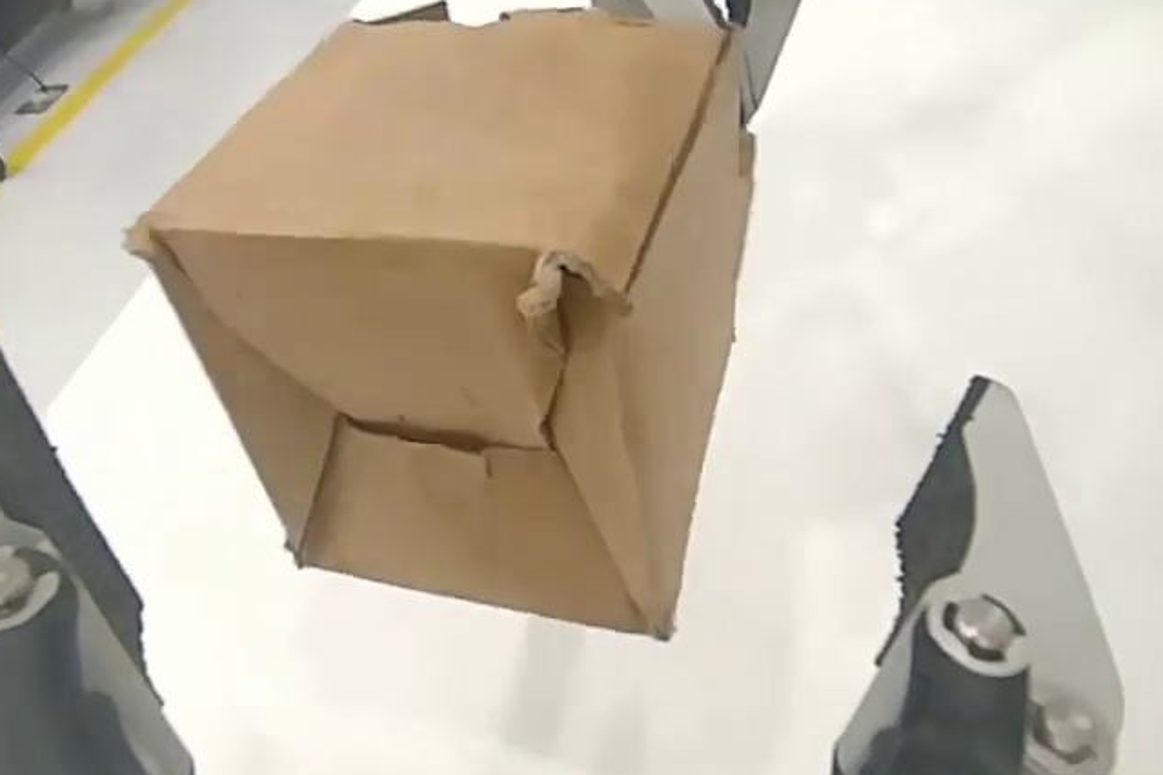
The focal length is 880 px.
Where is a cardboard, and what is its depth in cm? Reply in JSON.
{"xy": [448, 277], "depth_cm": 11.6}
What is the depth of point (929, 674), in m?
0.079
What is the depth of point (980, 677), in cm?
7.8
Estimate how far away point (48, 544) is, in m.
0.086
